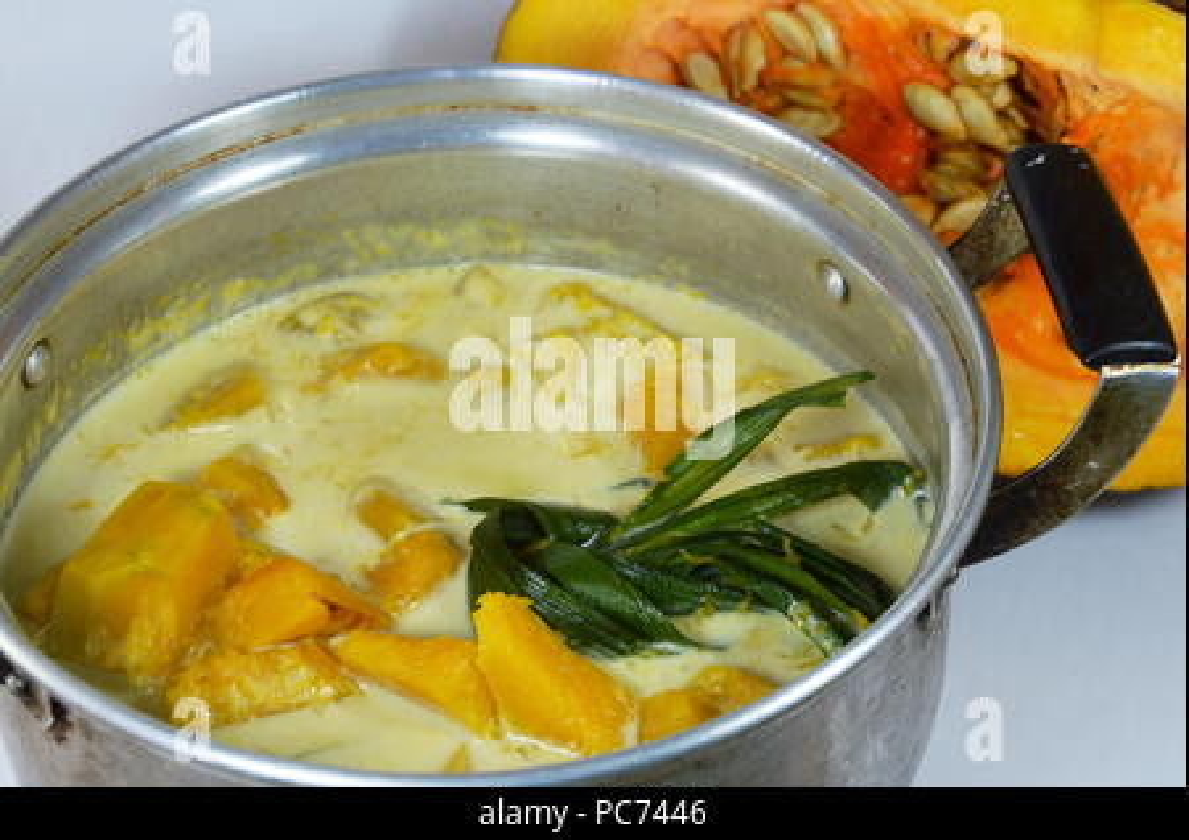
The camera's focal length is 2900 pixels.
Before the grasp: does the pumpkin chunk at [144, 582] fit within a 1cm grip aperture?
no

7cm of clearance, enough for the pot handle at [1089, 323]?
yes

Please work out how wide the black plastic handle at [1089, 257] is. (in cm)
2.1cm

